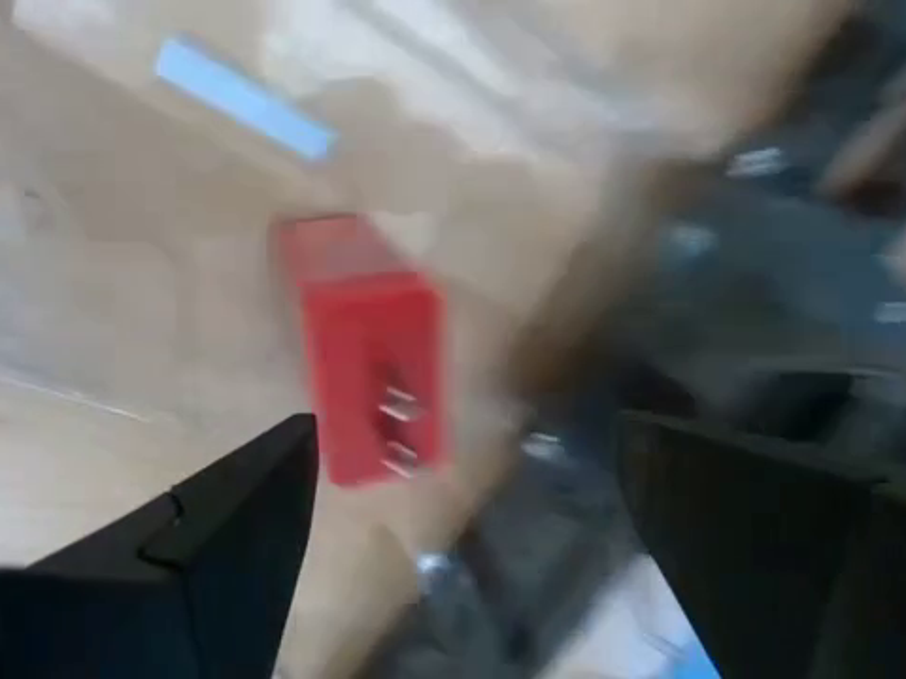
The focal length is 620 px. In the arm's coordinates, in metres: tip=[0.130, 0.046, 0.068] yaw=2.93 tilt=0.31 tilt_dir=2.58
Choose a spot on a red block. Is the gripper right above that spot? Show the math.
Red block: at (367, 374)
Where the gripper would land: (426, 368)
Gap right in the image ≈ -0.013 m
Gap up in the image ≈ 0.001 m
Image right, in the arm's axes = (cos(yaw), sin(yaw)) = (cos(2.93), sin(2.93)) = (-0.978, 0.210)
Image up, in the arm's axes = (-sin(yaw), cos(yaw)) = (-0.210, -0.978)
Move = gap right * image right + gap up * image up = -0.013 * (-0.978, 0.210) + 0.001 * (-0.210, -0.978) = (0.013, -0.004) m
Target = tip + move = (0.130, 0.046) + (0.013, -0.004) = (0.143, 0.042) m
Length of the move = sqrt(0.013^2 + (-0.004)^2) = 0.014 m
Lined up (within 0.02 m)? 0.014 < 0.02, so yes
